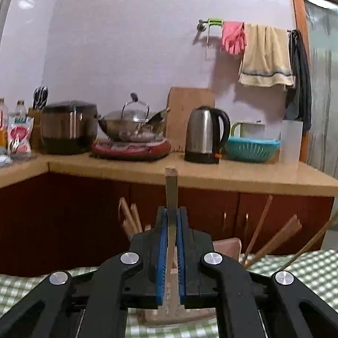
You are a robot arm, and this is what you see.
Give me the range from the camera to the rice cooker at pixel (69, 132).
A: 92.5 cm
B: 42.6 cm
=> A: 92.5 cm
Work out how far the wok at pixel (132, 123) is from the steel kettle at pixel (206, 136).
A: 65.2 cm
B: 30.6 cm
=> B: 30.6 cm
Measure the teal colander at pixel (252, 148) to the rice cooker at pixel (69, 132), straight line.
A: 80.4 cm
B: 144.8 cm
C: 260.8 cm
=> A: 80.4 cm
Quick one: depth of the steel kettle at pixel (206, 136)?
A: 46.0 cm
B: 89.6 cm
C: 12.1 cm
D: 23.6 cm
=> B: 89.6 cm
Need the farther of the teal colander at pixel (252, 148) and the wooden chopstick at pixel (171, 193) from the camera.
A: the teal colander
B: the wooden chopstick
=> A: the teal colander
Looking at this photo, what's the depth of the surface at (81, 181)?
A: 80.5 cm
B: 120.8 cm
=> A: 80.5 cm
